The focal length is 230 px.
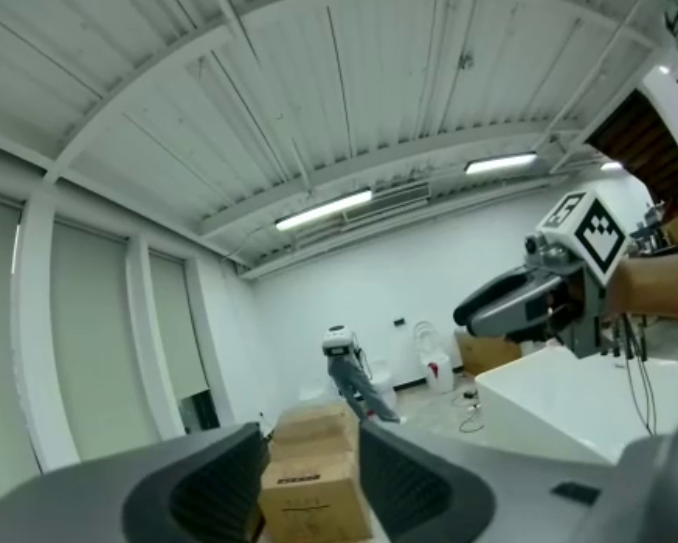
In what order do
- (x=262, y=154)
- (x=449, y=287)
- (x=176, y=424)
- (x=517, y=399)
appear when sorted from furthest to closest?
(x=449, y=287) → (x=262, y=154) → (x=176, y=424) → (x=517, y=399)

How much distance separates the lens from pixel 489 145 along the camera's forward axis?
2.76 metres

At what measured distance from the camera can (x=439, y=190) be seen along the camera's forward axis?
11.965ft

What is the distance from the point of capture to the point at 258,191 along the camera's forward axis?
2.41 meters

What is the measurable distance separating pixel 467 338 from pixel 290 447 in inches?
110.18

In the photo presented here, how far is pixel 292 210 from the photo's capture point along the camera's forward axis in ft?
9.82

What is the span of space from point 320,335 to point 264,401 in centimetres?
132.1

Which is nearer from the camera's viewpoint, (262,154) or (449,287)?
(262,154)

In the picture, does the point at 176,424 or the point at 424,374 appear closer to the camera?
the point at 176,424

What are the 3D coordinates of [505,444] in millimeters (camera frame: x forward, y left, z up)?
(1011, -1025, -972)

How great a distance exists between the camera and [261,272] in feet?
11.94

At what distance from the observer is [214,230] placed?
2.40 metres

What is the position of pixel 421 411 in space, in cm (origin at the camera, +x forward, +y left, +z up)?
(231.1, -97.6, -156.3)

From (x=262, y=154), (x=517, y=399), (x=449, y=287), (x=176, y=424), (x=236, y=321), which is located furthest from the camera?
(x=449, y=287)

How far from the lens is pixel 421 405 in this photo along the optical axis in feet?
8.08

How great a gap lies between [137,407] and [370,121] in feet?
10.20

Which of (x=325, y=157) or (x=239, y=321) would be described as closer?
(x=325, y=157)

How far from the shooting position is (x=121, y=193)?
4.580ft

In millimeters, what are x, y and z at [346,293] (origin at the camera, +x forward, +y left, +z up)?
(3705, -126, -354)

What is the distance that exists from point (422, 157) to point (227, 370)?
10.515 ft

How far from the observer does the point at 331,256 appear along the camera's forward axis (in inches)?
152.00

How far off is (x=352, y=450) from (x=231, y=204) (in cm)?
256.6

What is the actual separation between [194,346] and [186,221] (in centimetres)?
140.7
